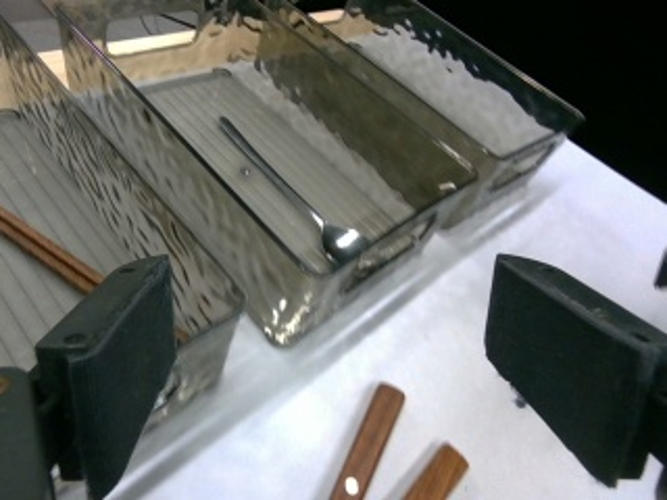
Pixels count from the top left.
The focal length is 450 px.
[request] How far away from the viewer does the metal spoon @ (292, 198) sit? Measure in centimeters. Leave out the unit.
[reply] 33.9
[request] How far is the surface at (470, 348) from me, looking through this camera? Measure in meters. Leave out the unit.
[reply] 0.304
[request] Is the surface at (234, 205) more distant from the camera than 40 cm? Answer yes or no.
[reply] no
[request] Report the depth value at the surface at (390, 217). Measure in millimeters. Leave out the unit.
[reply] 358
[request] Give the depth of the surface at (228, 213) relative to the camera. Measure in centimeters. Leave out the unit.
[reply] 22.8
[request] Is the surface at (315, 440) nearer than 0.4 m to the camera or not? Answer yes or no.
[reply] yes
